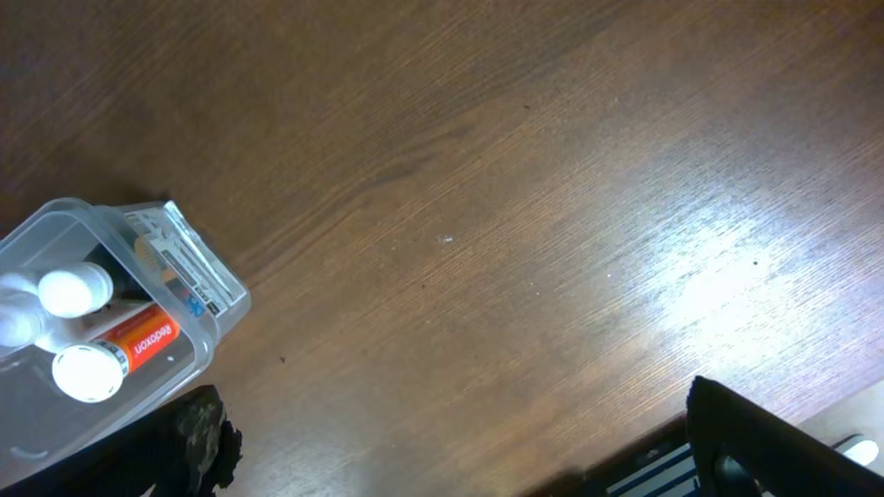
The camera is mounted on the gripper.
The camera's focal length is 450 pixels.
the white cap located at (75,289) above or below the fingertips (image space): above
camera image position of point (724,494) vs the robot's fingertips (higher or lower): lower
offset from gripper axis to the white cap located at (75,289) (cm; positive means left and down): 20.8, 5.6
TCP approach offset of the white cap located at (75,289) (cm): 14.7
